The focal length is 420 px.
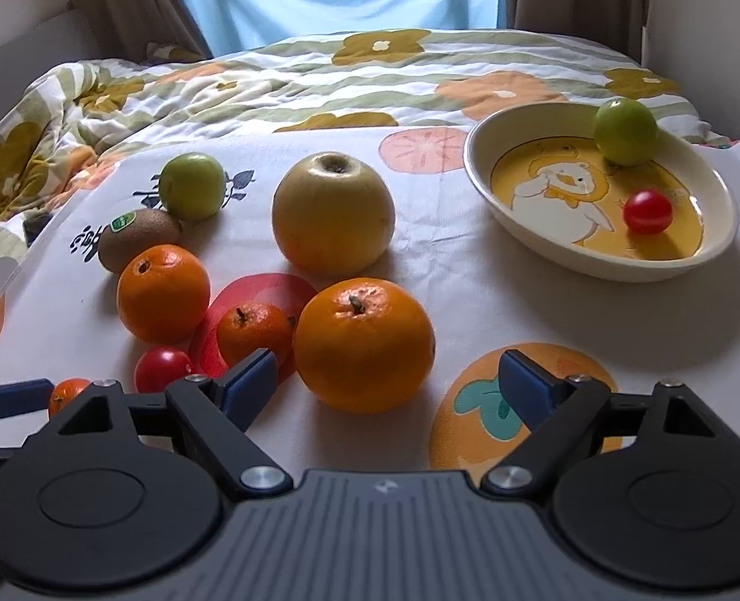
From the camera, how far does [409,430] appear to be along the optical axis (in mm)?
178

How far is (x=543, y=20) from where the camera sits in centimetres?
109.3

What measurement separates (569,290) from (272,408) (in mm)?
166

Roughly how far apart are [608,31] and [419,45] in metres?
0.728

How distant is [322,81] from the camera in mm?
919

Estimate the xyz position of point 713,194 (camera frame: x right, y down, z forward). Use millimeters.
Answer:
(240, -67, 215)

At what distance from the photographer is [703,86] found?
0.756 meters

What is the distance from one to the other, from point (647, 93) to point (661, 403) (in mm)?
961

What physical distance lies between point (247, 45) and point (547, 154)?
1.560 m

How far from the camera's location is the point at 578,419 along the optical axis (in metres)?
0.074

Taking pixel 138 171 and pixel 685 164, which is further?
pixel 138 171

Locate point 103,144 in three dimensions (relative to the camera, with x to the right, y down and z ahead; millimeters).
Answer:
(-693, -378, 873)

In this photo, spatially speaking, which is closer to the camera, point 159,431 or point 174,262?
point 159,431

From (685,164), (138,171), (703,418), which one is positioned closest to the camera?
(703,418)

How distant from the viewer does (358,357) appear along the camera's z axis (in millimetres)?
159

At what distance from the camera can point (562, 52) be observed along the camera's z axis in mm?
888

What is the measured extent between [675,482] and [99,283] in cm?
33.1

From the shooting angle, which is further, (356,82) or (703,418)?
(356,82)

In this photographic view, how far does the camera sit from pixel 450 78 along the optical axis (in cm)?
83.2

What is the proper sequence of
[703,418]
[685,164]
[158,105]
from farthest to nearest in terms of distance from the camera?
[158,105], [685,164], [703,418]

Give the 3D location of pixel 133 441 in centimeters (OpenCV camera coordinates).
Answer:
(-4.2, 2.6, 6.4)

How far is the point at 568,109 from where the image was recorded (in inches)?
11.49

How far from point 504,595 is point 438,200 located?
26.1cm
